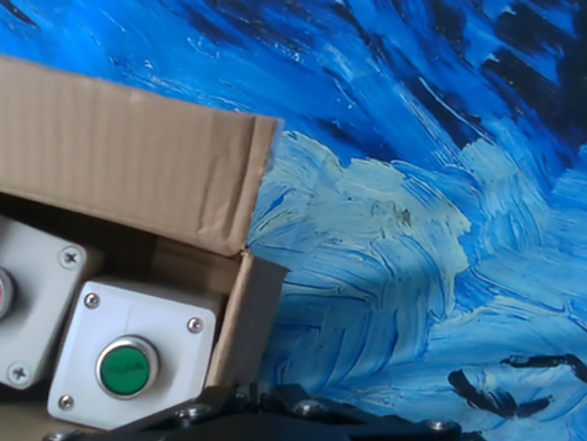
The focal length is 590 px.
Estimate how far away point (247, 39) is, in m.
0.384
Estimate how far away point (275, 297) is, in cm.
29.6
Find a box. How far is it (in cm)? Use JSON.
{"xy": [141, 161], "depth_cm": 22.1}
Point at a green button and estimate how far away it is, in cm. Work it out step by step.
Position in the image: (123, 370)
Endpoints: (101, 370), (149, 370)
Size in pixels = 149 − 101 = 48 px
Actual size ≈ 2.3 cm
Depth = focal length × actual size ÷ size in pixels = 590 × 2.3 ÷ 48 = 28.3 cm
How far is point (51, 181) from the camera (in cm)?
23.0
